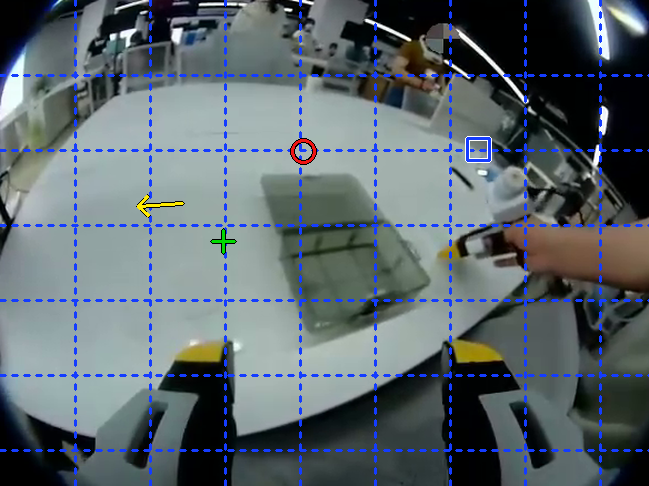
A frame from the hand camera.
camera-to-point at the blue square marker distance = 50.2 inches
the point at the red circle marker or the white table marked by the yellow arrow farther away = the point at the red circle marker
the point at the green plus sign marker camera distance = 11.5 inches
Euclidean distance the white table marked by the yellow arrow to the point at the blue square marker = 69.7 inches
